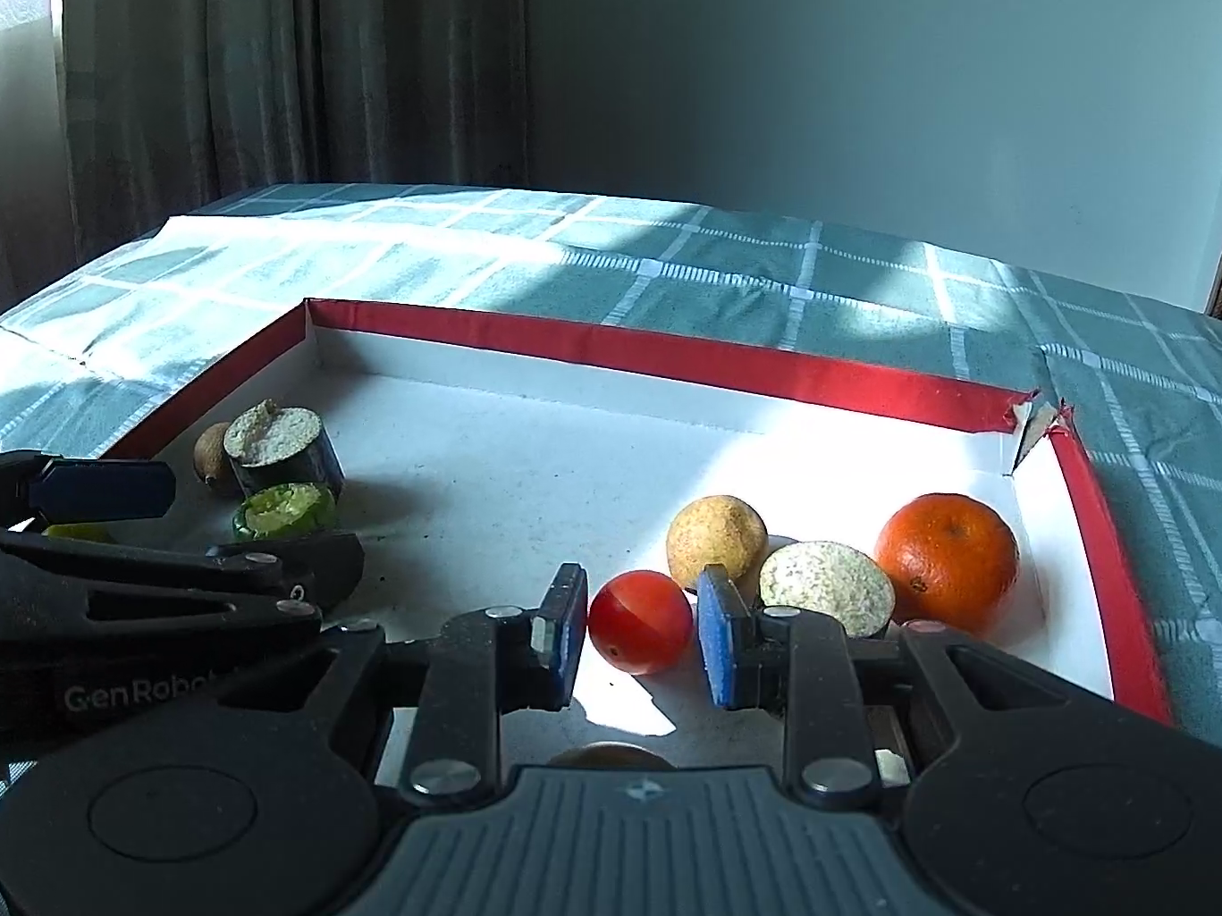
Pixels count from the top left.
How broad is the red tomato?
~0.9 inches

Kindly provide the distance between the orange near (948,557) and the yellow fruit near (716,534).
~2.5 inches

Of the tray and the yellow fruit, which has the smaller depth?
The yellow fruit

